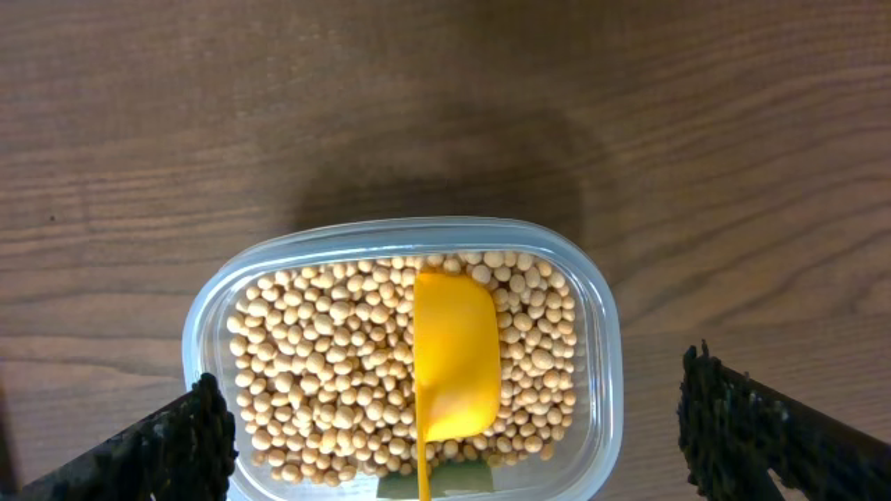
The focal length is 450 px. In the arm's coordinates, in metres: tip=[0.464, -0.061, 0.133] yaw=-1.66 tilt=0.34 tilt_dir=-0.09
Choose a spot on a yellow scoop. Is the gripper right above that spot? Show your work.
Yellow scoop: at (455, 326)
Spot straight below the gripper: (441, 327)
Offset right in the image ≈ 0.005 m
Offset up in the image ≈ 0.000 m
Image right, in the arm's axes = (cos(yaw), sin(yaw)) = (cos(-1.66), sin(-1.66)) = (-0.089, -0.996)
Image up, in the arm's axes = (-sin(yaw), cos(yaw)) = (0.996, -0.089)
Move = offset right * image right + offset up * image up = 0.005 * (-0.089, -0.996) + 0.000 * (0.996, -0.089) = (0.000, -0.005) m
Target = tip + move = (0.464, -0.061) + (0.000, -0.005) = (0.464, -0.066) m
Length of the move = sqrt(0.000^2 + (-0.005)^2) = 0.005 m
Lined up (within 0.02 m)? 0.005 < 0.02, so yes
